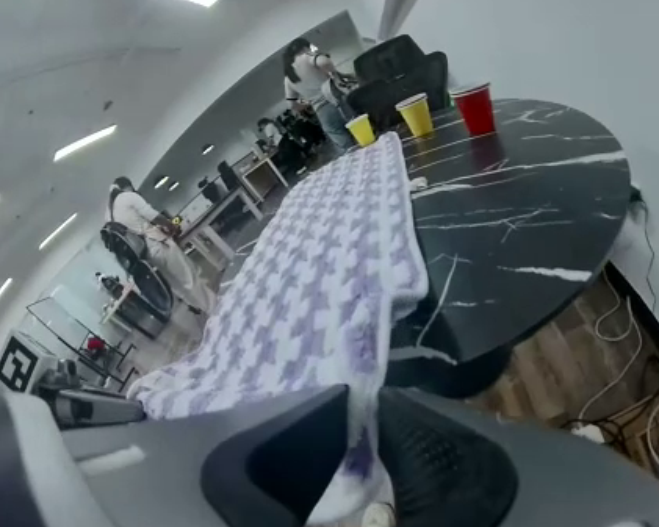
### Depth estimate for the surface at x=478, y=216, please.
20.8 cm.

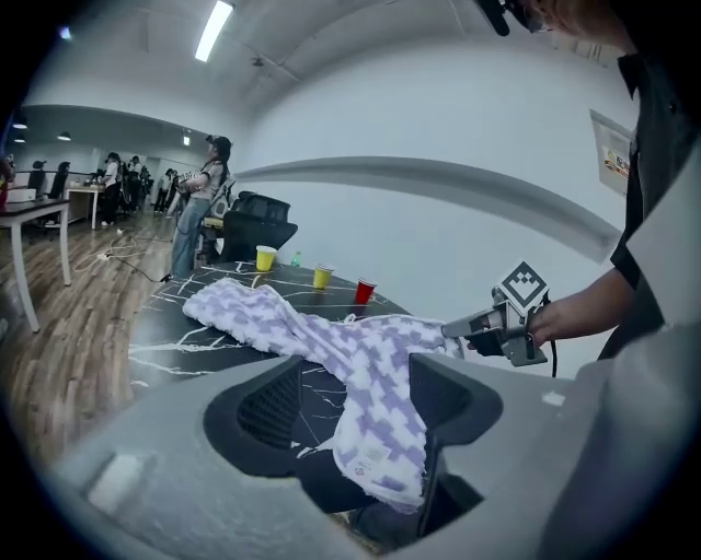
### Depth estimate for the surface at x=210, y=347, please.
20.0 cm.

